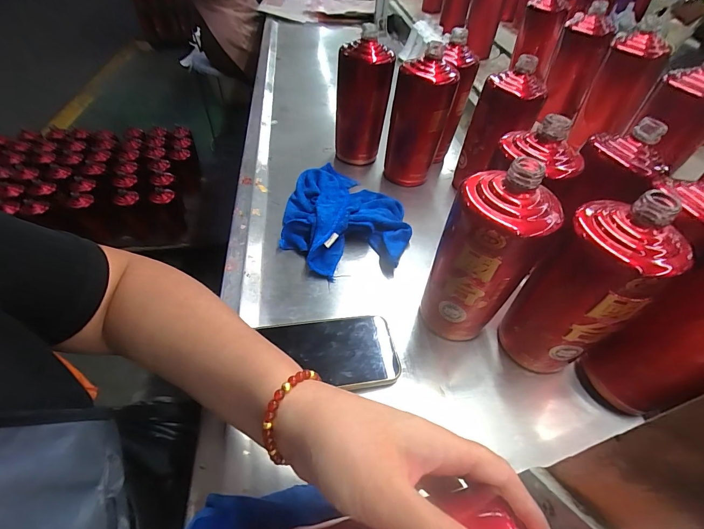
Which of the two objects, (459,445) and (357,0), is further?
(357,0)

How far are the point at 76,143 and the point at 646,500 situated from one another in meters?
1.57

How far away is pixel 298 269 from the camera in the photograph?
432mm

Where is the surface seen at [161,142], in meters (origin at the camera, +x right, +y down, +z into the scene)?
(-0.693, -0.445, 1.255)

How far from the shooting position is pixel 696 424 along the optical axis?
0.439ft

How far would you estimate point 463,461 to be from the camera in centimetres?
19.0

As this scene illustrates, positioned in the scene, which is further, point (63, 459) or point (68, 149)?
point (68, 149)

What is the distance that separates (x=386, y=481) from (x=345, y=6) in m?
1.47

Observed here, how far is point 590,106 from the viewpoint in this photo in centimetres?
60.3

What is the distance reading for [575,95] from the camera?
0.63 m

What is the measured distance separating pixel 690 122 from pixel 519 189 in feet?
1.08

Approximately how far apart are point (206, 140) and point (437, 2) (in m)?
1.18

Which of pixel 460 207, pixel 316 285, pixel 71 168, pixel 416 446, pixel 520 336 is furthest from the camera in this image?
pixel 71 168

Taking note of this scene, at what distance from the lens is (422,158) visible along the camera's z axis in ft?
1.74

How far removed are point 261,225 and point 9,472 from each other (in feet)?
1.14

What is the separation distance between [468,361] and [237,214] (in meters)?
0.35

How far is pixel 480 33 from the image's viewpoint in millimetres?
961

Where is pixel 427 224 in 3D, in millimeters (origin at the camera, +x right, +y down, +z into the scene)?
(114, -60, 518)

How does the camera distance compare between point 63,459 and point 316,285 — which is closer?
point 63,459

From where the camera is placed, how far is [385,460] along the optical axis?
0.555 feet

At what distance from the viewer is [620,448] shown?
0.17 m

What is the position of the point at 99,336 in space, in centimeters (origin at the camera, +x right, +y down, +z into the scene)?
(-21.1, 6.0, 28.8)

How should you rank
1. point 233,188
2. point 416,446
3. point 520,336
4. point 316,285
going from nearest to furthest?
point 416,446
point 520,336
point 316,285
point 233,188
